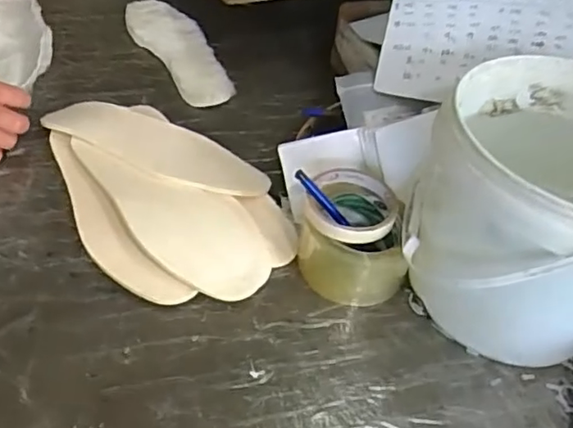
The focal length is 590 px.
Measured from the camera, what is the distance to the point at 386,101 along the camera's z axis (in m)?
0.65

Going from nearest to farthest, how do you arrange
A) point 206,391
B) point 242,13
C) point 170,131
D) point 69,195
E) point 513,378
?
1. point 206,391
2. point 513,378
3. point 69,195
4. point 170,131
5. point 242,13

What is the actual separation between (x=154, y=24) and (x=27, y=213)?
1.308 ft

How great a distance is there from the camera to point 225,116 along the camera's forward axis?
744 millimetres

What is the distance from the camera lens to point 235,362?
1.670 ft

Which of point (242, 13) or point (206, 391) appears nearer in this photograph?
point (206, 391)

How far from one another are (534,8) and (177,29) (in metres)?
0.49

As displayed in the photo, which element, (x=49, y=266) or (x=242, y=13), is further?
(x=242, y=13)

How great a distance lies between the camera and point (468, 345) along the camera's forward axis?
54.8cm

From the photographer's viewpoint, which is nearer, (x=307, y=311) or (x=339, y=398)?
(x=339, y=398)

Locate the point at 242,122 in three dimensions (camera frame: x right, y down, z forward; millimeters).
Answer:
(-56, -116, 738)

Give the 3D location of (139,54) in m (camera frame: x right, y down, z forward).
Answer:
(-0.209, -0.228, 0.820)

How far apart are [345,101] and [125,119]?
0.821 feet

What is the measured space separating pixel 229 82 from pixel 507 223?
1.484 feet

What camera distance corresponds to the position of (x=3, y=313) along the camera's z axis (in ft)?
1.68

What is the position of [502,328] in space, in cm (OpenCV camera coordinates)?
(17.9, 9.5, 51.5)

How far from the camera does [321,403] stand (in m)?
0.49

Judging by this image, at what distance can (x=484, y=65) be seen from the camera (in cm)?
52.3

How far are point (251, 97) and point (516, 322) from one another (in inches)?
17.11

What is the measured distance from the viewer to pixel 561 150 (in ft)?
1.83

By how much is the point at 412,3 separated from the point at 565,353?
373mm

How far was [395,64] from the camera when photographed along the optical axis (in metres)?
0.64

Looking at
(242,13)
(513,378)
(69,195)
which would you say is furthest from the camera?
(242,13)
